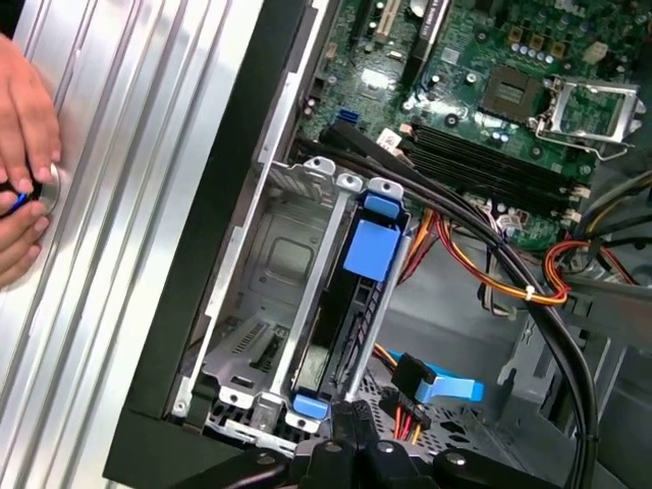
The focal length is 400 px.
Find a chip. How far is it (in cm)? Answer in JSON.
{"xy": [512, 91], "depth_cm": 33.1}
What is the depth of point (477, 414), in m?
0.347
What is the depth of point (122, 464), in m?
0.186
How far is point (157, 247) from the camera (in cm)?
35.8
